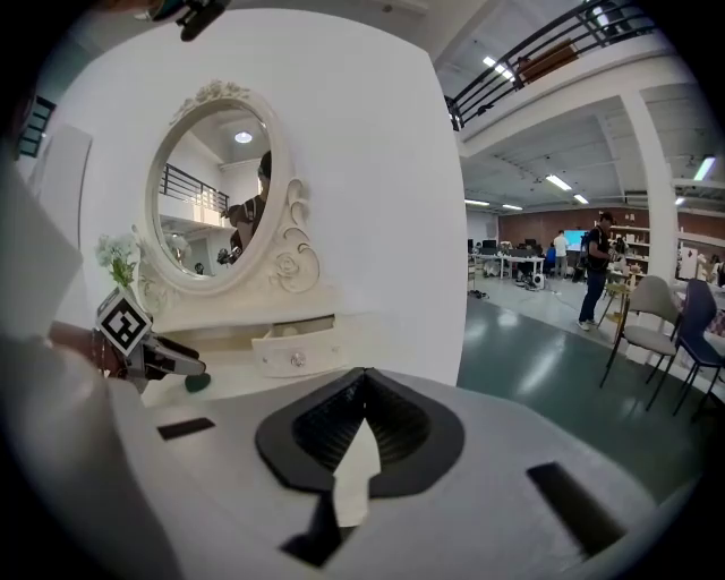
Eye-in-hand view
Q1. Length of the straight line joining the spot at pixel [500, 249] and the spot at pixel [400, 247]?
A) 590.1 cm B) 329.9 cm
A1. A

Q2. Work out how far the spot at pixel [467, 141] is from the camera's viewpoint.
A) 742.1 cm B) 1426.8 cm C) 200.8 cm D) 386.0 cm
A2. C

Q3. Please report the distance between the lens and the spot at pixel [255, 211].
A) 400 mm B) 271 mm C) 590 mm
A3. A

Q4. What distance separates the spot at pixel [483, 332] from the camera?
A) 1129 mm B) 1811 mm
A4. B

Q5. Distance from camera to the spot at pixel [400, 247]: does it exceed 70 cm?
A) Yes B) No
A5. B

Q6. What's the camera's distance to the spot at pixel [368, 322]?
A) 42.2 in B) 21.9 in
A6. B

